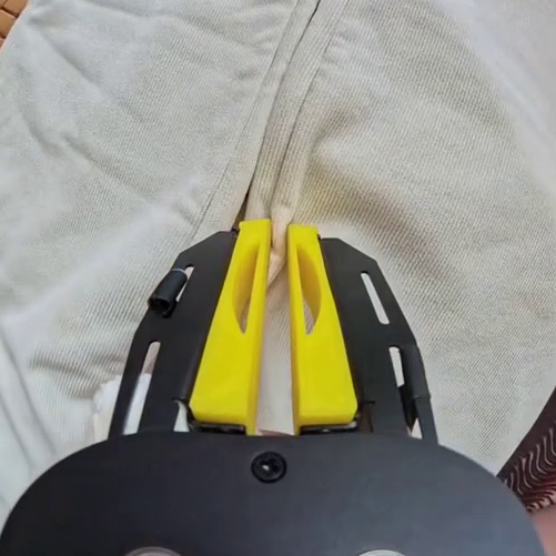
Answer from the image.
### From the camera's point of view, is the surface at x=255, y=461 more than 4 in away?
No

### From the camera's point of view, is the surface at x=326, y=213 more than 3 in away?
Yes

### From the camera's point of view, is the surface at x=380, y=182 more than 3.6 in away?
Yes

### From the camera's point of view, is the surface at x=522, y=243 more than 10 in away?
No

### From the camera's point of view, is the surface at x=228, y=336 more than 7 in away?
No

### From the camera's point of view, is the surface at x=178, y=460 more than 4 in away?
No

